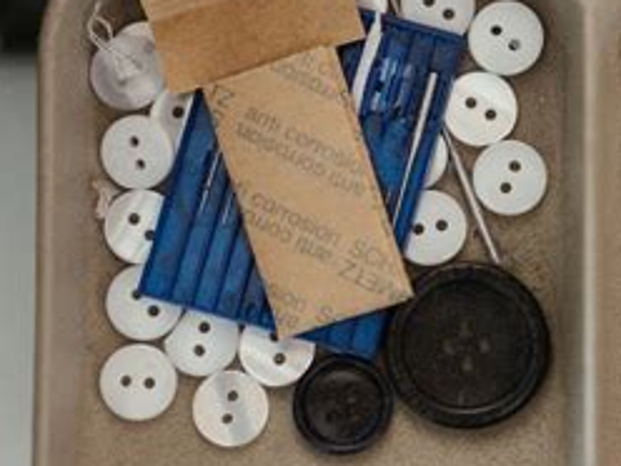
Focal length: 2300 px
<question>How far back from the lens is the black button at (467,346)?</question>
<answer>approx. 0.338 metres</answer>
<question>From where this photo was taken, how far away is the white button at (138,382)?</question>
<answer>approx. 0.338 metres</answer>
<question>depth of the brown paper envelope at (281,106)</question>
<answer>approx. 0.335 metres</answer>
